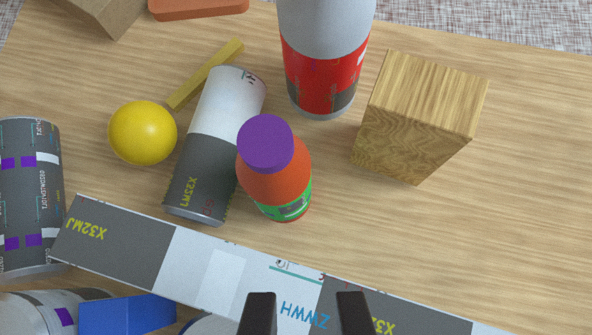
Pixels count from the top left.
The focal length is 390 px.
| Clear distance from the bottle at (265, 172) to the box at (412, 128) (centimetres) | 4.2 |
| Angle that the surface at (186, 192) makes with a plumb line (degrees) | 87 |
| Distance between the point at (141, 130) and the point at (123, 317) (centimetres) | 14.3 |
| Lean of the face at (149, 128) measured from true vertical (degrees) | 54 |
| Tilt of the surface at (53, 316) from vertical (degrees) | 0 |
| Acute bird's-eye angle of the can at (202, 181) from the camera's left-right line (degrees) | 75 |
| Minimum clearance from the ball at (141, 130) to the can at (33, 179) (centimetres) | 5.0 |
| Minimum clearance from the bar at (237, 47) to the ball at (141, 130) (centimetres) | 1.1 |
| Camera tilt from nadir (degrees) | 16 |
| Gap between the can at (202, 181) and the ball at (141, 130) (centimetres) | 1.1 |
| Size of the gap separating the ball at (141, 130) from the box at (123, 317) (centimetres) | 10.6 |
